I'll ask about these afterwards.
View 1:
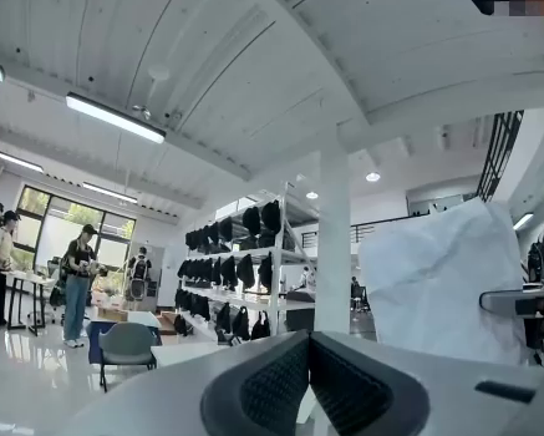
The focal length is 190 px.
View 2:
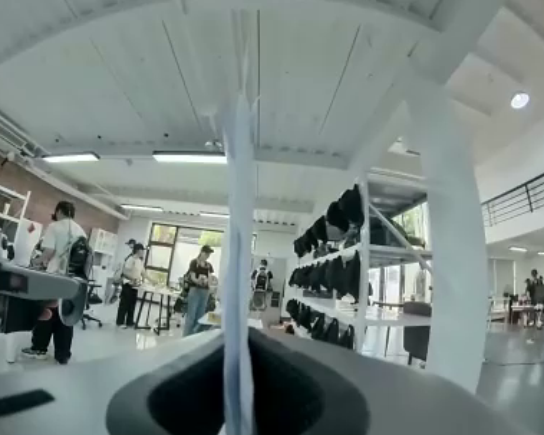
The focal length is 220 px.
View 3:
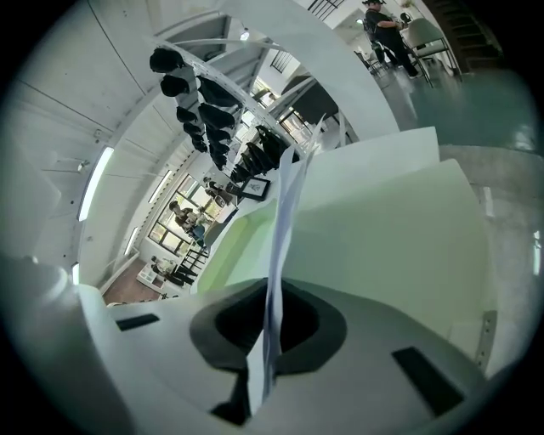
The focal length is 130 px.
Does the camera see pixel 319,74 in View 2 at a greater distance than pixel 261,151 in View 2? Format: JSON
{"estimate": false}

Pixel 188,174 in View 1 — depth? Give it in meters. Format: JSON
{"estimate_m": 3.28}

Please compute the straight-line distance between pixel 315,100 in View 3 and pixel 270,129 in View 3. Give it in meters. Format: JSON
{"estimate_m": 0.69}

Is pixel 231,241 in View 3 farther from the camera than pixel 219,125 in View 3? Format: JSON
{"estimate": false}

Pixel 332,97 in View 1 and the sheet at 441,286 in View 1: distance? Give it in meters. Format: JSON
{"estimate_m": 1.94}

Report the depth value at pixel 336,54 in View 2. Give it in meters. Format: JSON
{"estimate_m": 1.47}

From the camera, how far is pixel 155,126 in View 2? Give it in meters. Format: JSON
{"estimate_m": 2.38}

